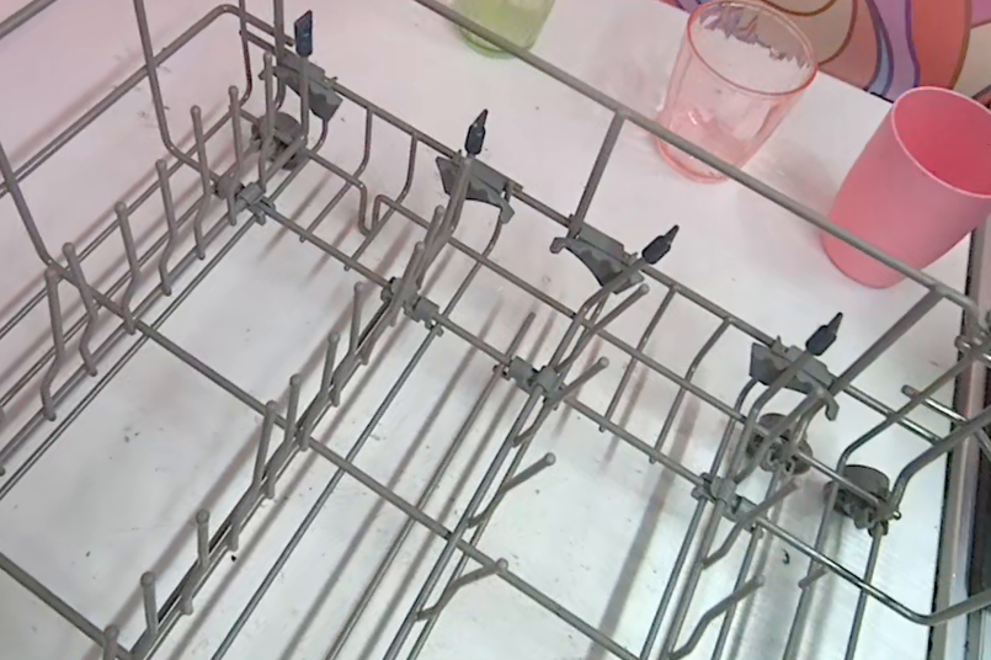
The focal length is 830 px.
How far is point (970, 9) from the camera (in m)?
0.64
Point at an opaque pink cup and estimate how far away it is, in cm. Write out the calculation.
Location: (902, 182)
Edge pixels: (885, 250), (983, 106)
Apparent span = sqrt((983 - 885)^2 + (250 - 106)^2) = 174 px
Real span: about 10.0 cm
Depth = focal length * real span / apparent span = 830 * 10.0 / 174 = 47.7 cm
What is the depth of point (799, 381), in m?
0.39
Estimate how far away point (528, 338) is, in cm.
46.9
